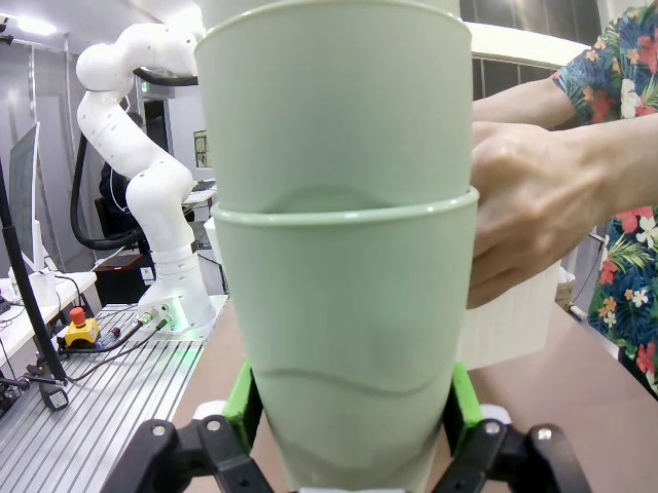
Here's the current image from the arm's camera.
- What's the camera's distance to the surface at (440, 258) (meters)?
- about 0.079 meters
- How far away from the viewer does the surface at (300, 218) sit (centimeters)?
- about 7.1 centimeters
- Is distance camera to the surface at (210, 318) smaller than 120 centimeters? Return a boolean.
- true
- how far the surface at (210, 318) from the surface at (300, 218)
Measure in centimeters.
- about 88.3 centimeters
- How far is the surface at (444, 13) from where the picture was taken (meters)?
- about 0.062 meters
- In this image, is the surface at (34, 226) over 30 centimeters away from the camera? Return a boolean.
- true
